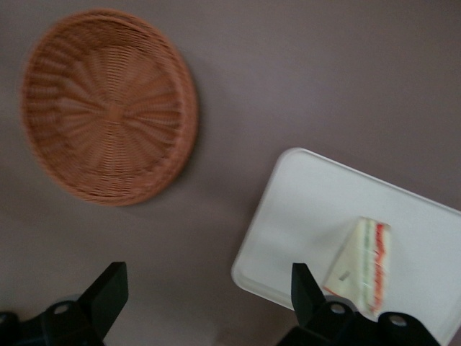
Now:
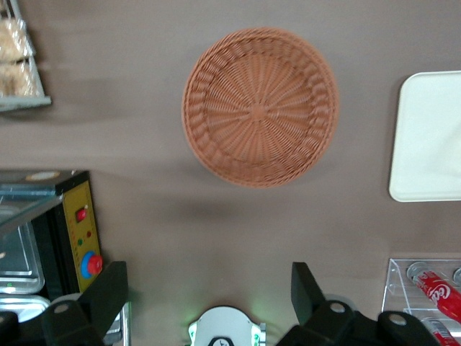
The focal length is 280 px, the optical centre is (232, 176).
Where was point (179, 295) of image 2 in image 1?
out of view
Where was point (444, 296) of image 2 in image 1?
out of view
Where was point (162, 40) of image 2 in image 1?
out of view
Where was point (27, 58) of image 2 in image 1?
out of view
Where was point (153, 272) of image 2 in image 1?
out of view
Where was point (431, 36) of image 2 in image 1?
[330, 115]
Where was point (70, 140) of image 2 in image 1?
out of view
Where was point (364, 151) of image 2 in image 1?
[221, 211]
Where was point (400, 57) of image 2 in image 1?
[292, 123]
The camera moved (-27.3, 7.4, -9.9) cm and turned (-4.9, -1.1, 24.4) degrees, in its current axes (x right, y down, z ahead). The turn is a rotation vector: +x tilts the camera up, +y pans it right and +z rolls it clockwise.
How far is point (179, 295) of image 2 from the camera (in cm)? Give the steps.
In image 1: out of view, so can't triangulate
Estimated depth ~ 71.5 cm
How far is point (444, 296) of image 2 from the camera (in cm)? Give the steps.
In image 1: out of view, so can't triangulate
Estimated depth ~ 56.3 cm
